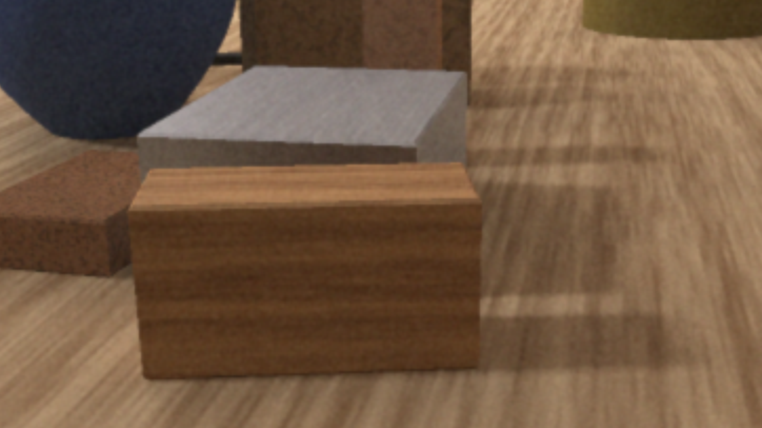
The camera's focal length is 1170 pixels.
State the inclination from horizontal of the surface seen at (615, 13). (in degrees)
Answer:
Approx. 90 deg
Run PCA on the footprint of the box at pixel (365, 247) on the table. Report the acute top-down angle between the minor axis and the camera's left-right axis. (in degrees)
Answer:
Approx. 88 deg
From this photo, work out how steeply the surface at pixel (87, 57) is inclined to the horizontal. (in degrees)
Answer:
Approx. 64 deg
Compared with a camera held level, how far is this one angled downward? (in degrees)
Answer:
Approx. 17 deg
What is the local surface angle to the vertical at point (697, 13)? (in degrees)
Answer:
Approx. 0 deg
